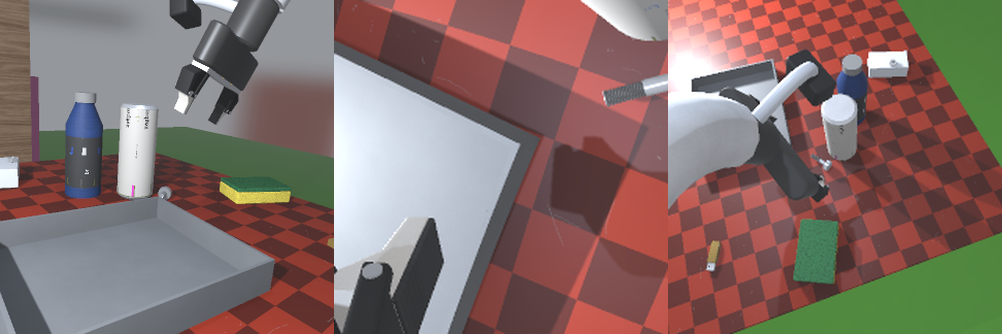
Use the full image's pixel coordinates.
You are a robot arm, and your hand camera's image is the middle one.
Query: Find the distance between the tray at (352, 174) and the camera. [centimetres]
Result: about 29.8 cm
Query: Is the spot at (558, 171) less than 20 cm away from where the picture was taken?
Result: no
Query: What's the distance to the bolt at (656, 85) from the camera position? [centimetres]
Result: about 21.7 cm
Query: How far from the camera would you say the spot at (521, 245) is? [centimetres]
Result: about 26.7 cm
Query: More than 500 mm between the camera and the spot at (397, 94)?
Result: no
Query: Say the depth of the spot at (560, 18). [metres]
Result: about 0.243 m
